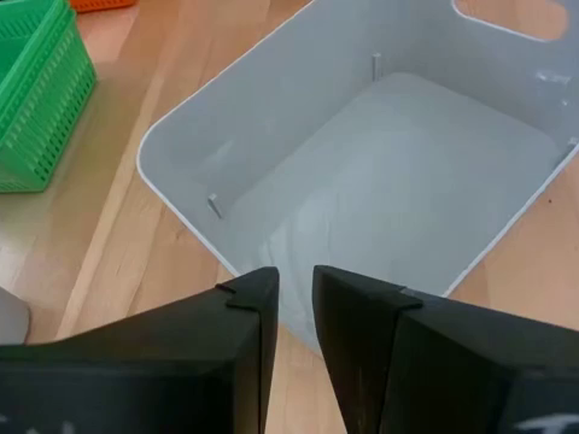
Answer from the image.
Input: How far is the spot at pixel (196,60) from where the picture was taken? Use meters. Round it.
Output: ~0.34 meters
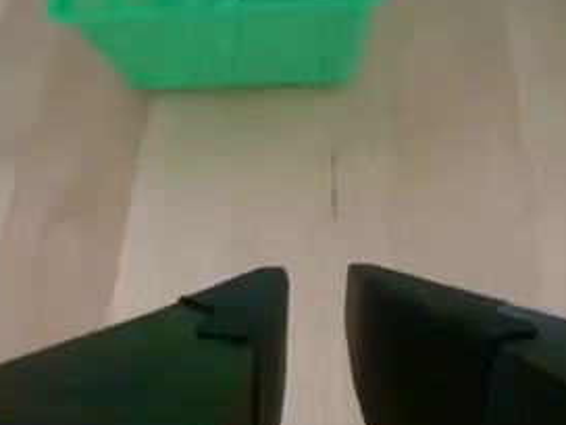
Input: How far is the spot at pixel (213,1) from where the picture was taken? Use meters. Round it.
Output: ~0.30 meters
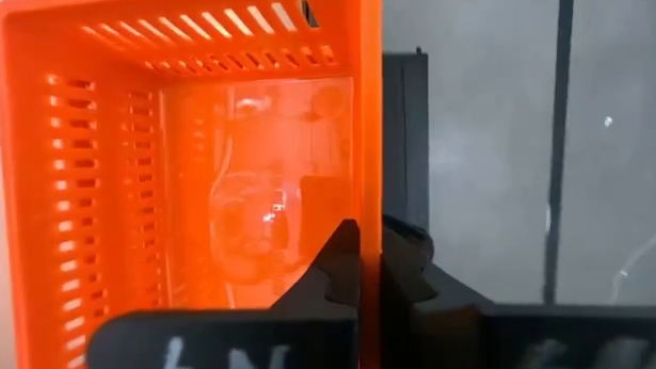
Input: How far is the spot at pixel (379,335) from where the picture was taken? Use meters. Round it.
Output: ~0.08 meters
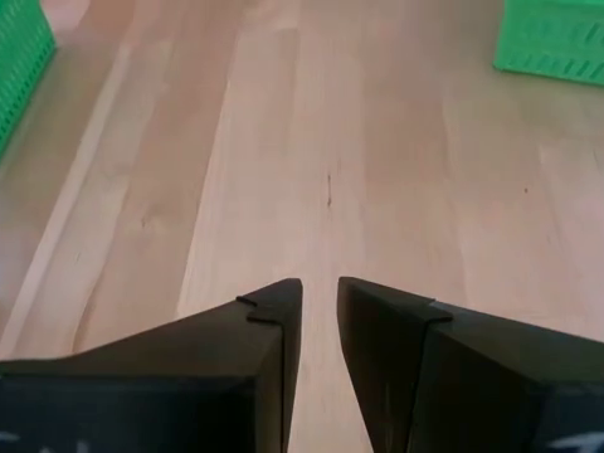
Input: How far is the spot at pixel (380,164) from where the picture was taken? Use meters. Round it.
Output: ~0.24 meters
